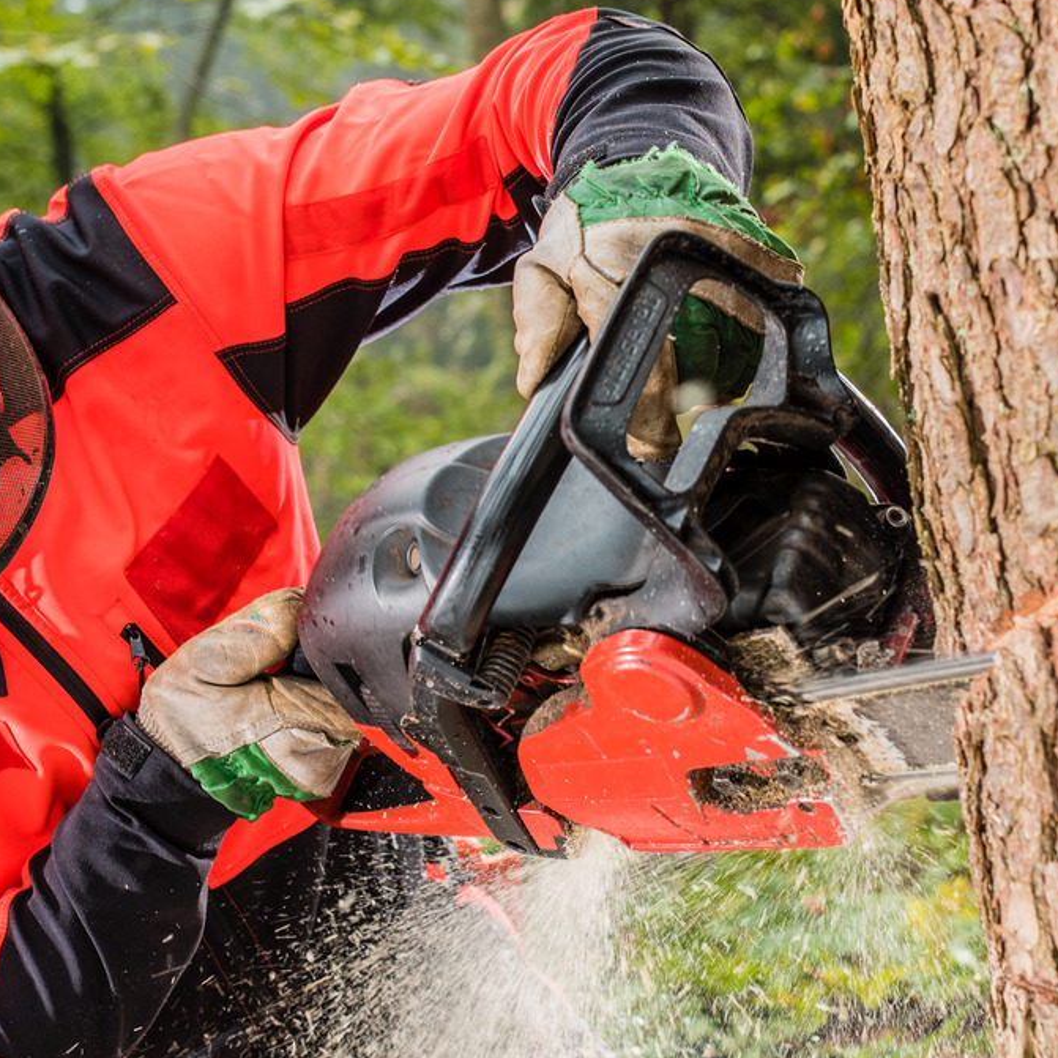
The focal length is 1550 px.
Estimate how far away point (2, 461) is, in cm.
99.3
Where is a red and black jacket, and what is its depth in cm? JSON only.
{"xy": [37, 811], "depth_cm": 112.0}
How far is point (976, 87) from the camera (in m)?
0.58
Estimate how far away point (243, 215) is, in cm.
109.5
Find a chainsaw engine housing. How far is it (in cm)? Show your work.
Pixel: (620, 593)
Edge pixels: (327, 815), (877, 412)
Size in the image = sqrt((877 - 327)^2 + (815 - 412)^2) = 682 px
Real size ≈ 31.2 cm
Distance from the camera = focal length * real size / size in the image = 1550 * 31.2 / 682 = 70.9 cm
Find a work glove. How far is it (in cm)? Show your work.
Pixel: (612, 253)
Edge pixels: (625, 161), (675, 451)
Size in the image = sqrt((675 - 625)^2 + (451 - 161)^2) = 294 px
Real size ≈ 15.0 cm
Distance from the camera = focal length * real size / size in the image = 1550 * 15.0 / 294 = 79.1 cm
